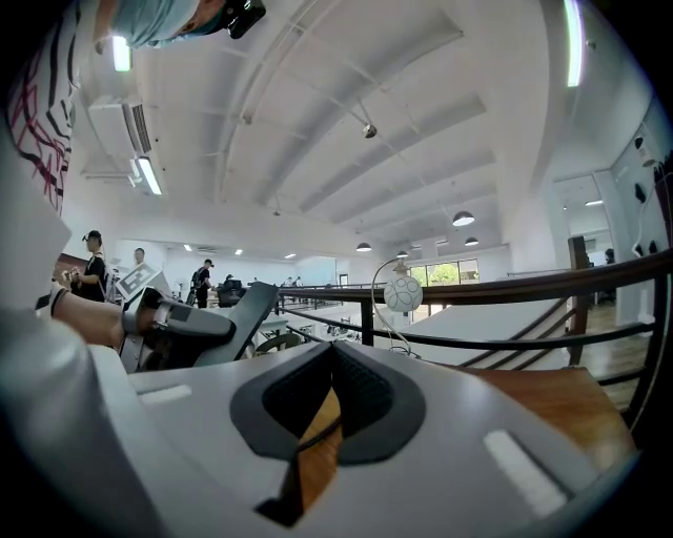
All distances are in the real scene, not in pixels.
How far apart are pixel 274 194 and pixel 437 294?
4.553 meters

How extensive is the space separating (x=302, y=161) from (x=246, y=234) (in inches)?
105.24

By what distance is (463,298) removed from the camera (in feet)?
1.657

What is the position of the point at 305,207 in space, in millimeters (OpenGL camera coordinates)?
(-898, 1934, -4980)

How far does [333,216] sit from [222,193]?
358.6cm

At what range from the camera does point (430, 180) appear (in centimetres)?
358.6

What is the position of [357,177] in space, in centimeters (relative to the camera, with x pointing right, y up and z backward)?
(57.9, 217.7, -354.6)

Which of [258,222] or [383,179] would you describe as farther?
[258,222]

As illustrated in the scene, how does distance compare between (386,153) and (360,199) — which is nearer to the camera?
(386,153)

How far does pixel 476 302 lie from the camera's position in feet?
1.542

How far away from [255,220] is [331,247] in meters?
2.711

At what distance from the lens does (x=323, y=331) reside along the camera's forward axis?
16.656ft

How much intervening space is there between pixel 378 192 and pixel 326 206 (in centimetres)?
169.8

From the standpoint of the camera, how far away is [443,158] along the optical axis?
283.4 centimetres

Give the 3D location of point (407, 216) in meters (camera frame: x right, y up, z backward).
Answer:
(2.606, 1.748, -5.162)

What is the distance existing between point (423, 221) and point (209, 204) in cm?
702.8

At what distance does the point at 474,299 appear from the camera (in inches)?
18.67

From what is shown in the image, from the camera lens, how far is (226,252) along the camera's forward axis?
4.684 metres

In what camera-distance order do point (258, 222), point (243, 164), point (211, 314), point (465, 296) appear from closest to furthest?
point (211, 314), point (465, 296), point (243, 164), point (258, 222)

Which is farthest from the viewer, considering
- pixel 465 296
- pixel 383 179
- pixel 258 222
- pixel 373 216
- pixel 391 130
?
pixel 373 216

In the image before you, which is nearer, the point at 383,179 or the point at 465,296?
the point at 465,296

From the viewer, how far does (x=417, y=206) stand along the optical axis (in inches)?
184.67

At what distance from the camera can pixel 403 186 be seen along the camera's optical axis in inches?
160.96
